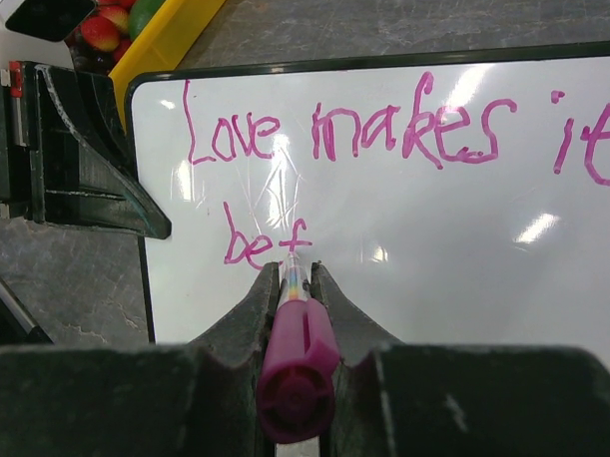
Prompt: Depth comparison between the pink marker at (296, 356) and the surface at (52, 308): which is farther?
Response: The surface at (52, 308)

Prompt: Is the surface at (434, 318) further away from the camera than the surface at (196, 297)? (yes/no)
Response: No

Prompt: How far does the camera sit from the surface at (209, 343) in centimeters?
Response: 7.9 centimetres

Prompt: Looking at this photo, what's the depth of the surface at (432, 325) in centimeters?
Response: 20.0 centimetres

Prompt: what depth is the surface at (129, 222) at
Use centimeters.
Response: 25.7 centimetres

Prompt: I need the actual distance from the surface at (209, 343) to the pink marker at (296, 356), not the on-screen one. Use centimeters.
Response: 1.8 centimetres

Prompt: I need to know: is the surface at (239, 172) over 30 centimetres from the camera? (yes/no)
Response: No

